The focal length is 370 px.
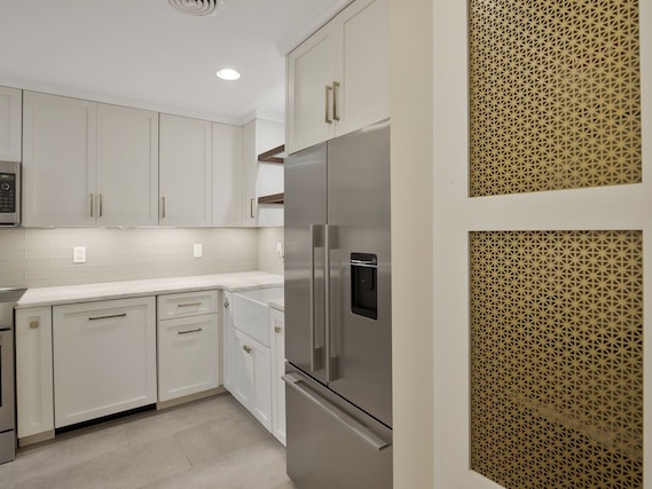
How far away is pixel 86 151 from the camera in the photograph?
2649 millimetres

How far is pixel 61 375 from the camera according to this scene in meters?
2.33

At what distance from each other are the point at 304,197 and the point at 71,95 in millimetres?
2059

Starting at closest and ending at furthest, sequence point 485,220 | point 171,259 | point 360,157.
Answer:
point 485,220 < point 360,157 < point 171,259

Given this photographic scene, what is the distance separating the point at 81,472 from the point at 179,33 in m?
2.42

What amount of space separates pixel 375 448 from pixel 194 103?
8.96 feet

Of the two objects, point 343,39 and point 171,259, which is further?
point 171,259

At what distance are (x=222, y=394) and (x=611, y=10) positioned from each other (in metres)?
3.17

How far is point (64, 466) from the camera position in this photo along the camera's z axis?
207 cm

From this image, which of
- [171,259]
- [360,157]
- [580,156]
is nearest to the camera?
[580,156]

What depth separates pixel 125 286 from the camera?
2.78 metres

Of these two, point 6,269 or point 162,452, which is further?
point 6,269

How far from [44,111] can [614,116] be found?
3.14 meters

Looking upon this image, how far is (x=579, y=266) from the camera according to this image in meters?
0.62

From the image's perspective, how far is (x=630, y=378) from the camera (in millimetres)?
568

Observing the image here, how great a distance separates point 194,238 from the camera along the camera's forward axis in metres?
3.41

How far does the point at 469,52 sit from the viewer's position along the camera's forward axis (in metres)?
0.76

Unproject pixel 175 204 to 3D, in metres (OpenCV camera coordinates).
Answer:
(-1.24, -0.33, 3.03)

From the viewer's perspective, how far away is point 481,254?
2.45 ft

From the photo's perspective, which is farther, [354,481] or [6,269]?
[6,269]

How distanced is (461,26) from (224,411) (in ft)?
9.10

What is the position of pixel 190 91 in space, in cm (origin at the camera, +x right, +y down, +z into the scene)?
(-98, -111, 266)

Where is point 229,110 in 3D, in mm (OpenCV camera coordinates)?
(-808, -1123, 3094)
